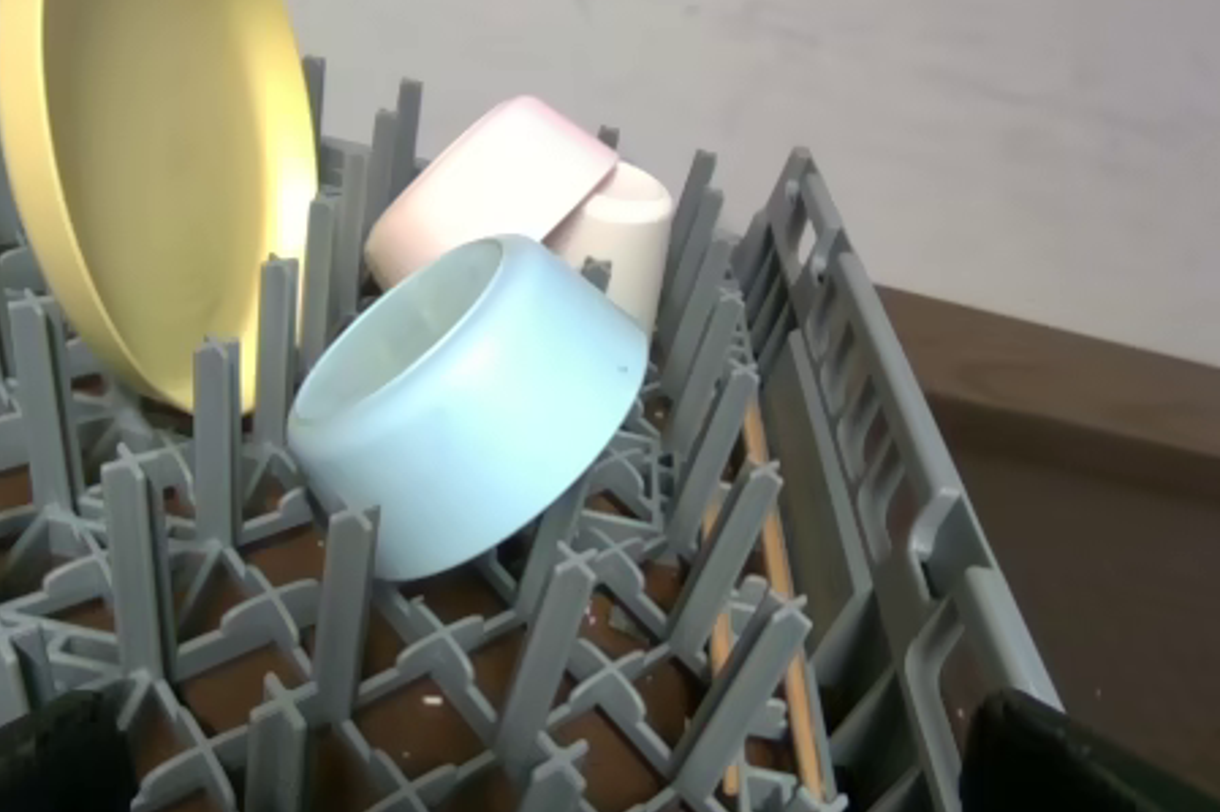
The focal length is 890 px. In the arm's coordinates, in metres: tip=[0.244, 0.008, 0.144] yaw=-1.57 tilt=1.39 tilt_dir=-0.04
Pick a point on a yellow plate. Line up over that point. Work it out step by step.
Yellow plate: at (150, 71)
Where the gripper would land: below the picture
Offset right in the picture ≈ -0.128 m
Offset up in the picture ≈ 0.252 m
Picture right, in the arm's axes = (cos(yaw), sin(yaw)) = (cos(-1.57), sin(-1.57)) = (0.001, -1.000)
Picture up, in the arm's axes = (-sin(yaw), cos(yaw)) = (1.000, 0.001)
Move = offset right × picture right + offset up × picture up = -0.128 × (0.001, -1.000) + 0.252 × (1.000, 0.001) = (0.252, 0.128) m
Target = tip + move = (0.244, 0.008) + (0.252, 0.128) = (0.496, 0.136) m
Length of the move = √(0.252² + 0.128²) = 0.283 m
Lined up already (within 0.02 m)? 0.283 ≥ 0.02, so no
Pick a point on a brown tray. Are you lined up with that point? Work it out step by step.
Brown tray: at (1199, 577)
Where the gripper would land: below the picture
Offset right in the picture ≈ 0.348 m
Offset up in the picture ≈ 0.233 m
Picture right, in the arm's axes = (cos(yaw), sin(yaw)) = (cos(-1.57), sin(-1.57)) = (0.001, -1.000)
Picture up, in the arm's axes = (-sin(yaw), cos(yaw)) = (1.000, 0.001)
Move = offset right × picture right + offset up × picture up = 0.348 × (0.001, -1.000) + 0.233 × (1.000, 0.001) = (0.233, -0.348) m
Target = tip + move = (0.244, 0.008) + (0.233, -0.348) = (0.477, -0.340) m
Length of the move = √(0.233² + (-0.348)²) = 0.419 m
Lined up (within 0.02 m)? 0.419 ≥ 0.02, so no
